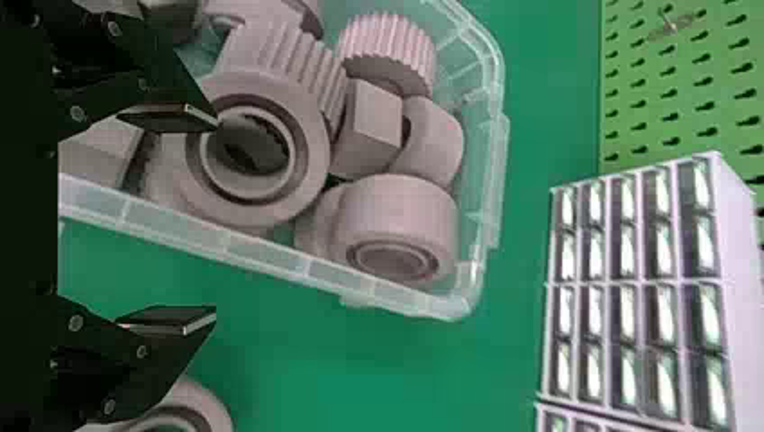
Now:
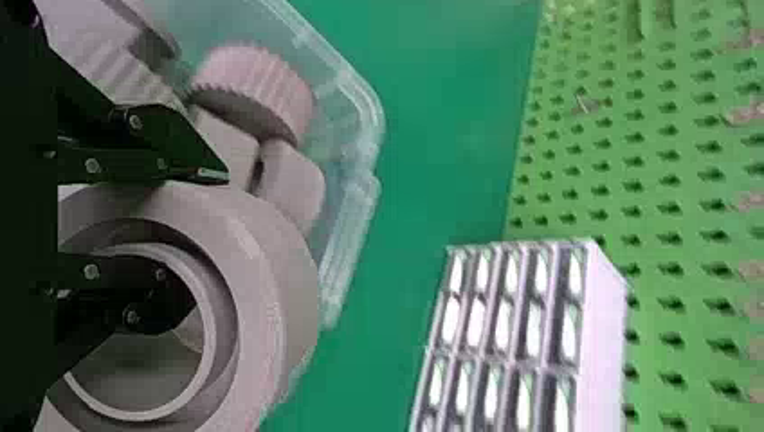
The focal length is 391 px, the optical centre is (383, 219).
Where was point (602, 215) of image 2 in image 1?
[712, 130]
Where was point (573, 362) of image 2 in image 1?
[714, 270]
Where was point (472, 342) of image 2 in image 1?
[596, 270]
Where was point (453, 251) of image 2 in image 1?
[558, 190]
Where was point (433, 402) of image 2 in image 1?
[564, 330]
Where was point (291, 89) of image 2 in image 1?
[420, 47]
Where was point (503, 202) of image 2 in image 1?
[595, 139]
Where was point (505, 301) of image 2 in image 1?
[624, 226]
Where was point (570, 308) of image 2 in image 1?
[701, 220]
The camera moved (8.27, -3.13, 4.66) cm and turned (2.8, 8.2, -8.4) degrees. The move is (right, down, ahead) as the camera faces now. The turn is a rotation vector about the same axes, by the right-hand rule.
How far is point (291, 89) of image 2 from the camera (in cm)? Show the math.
In image 1: (420, 47)
Lens distortion: small
Without the rotation = (420, 47) rotated by (-2.8, -8.2, 8.4) degrees = (387, 73)
Shift in x = 387 - 291 = 96 px
Pixels from centre = 387 - 383 = 4 px
Depth = (focal length * move right - pixels from centre * move ahead) / shift = (391 * 8.27 - 4 * 4.66) / 96 = (3233.57 - 18.64) / 96 = 3214.93 / 96 = 33.5 cm
